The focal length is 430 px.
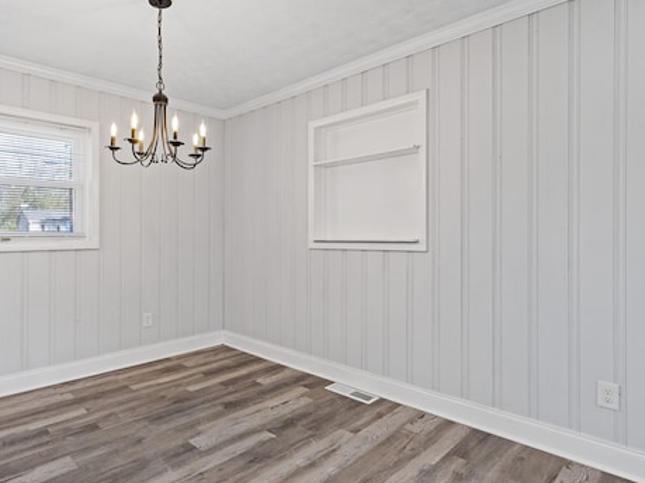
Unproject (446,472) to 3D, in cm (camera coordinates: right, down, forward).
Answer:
(61, 116, 223)

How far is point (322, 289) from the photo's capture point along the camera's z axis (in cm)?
361

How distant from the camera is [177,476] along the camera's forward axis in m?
2.06

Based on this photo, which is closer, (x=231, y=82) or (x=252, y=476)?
(x=252, y=476)

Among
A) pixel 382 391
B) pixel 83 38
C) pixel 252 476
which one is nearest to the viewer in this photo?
pixel 252 476

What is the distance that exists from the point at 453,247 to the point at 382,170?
0.83 meters

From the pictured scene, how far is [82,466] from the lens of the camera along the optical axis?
82.3 inches

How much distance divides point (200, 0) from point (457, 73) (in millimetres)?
1633

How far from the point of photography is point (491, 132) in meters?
2.66

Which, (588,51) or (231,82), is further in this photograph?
(231,82)

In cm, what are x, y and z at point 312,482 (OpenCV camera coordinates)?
(-6, 116, 209)

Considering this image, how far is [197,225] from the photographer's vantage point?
13.8ft

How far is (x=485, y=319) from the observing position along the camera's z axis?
2712mm

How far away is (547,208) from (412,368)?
135 centimetres

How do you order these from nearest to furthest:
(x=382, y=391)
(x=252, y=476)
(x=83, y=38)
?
(x=252, y=476)
(x=83, y=38)
(x=382, y=391)

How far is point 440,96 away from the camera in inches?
112

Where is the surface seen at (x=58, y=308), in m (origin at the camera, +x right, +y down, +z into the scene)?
(-2.11, 0.53, 3.20)

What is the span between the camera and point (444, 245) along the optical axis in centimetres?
287

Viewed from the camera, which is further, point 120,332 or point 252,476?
point 120,332

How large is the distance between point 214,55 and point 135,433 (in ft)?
8.54

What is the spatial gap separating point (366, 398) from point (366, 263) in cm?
98

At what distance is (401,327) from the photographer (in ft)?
10.1

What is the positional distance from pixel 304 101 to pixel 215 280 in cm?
203
